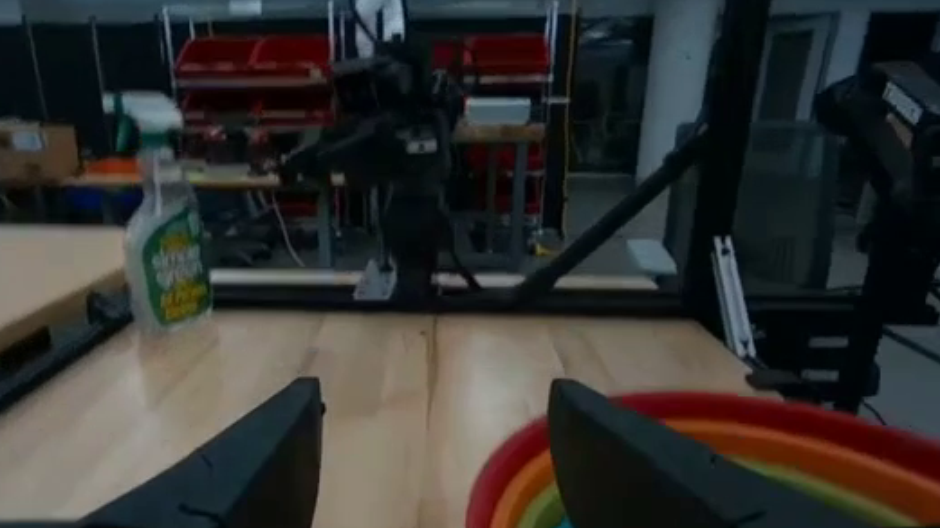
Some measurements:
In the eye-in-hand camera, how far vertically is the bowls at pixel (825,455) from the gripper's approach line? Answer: down by 10.8 centimeters
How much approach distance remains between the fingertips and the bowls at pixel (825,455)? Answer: 14.4 centimeters
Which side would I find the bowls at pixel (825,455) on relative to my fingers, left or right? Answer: right
